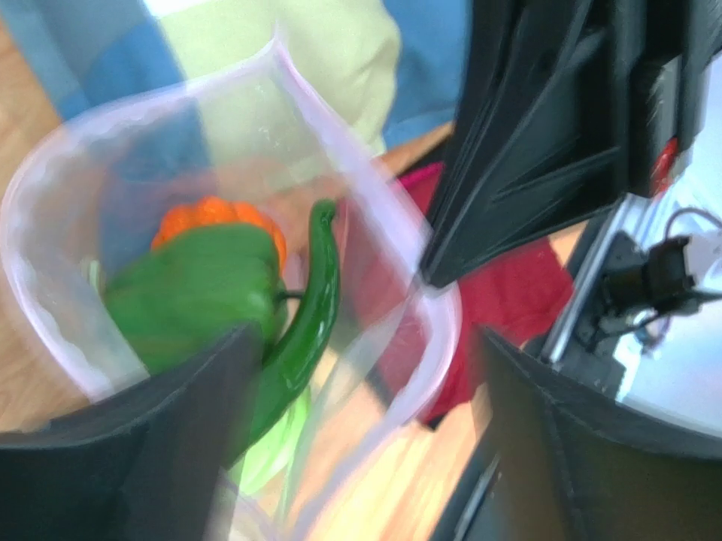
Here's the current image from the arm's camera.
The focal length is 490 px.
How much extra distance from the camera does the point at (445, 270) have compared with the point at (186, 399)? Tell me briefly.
8.6cm.

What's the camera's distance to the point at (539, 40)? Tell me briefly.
Somewhere near 15.0cm.

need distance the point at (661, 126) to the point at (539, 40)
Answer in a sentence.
That's roughly 5.2cm.

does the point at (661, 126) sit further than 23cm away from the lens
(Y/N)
N

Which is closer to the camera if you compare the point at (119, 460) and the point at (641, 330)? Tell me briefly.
Should be the point at (119, 460).

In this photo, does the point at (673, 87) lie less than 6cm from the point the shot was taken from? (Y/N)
N

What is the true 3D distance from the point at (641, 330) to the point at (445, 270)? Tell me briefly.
Looks like 63.0cm.

